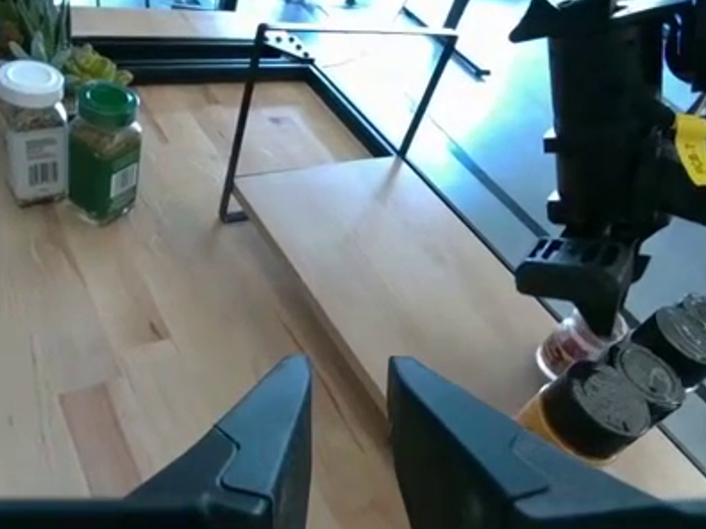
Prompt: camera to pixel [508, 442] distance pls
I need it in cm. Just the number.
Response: 7.1

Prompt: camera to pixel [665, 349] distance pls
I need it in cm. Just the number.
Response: 34.3

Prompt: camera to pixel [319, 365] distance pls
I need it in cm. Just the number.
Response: 44.3

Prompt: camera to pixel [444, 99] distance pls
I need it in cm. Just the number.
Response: 283.1

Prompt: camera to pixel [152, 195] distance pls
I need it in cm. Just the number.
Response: 51.5

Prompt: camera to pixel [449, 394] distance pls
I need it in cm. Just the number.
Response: 8.7

